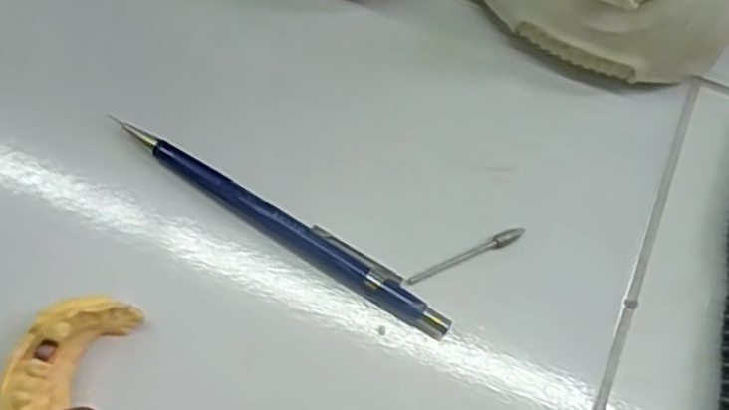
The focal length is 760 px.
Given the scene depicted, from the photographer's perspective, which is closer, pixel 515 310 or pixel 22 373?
pixel 22 373

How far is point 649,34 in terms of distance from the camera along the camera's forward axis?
10.56 inches

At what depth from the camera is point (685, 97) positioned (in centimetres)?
29.7

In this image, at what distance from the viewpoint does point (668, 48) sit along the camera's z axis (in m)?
0.271

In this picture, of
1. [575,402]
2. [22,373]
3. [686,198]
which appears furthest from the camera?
[686,198]

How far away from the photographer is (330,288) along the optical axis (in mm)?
266

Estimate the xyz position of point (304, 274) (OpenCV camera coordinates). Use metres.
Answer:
(-0.021, 0.024, 0.267)

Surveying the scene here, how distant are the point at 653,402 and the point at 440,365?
0.237ft

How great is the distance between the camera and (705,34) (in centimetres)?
26.6

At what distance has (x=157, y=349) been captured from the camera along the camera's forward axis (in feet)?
0.842

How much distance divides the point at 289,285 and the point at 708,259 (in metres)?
0.150

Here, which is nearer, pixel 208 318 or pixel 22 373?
pixel 22 373

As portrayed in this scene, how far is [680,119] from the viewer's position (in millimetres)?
293

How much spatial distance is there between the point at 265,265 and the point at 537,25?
0.433ft

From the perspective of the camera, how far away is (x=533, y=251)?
0.274 m

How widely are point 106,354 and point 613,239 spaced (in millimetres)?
181

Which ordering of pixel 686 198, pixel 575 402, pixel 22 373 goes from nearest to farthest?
pixel 22 373 → pixel 575 402 → pixel 686 198

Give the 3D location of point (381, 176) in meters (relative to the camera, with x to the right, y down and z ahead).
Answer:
(0.007, -0.011, 0.293)

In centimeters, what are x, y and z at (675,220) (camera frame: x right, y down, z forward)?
(11.4, 0.6, 28.0)

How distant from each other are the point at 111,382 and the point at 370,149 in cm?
12.6

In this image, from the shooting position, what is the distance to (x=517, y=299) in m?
0.269

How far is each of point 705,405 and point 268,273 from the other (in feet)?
0.504
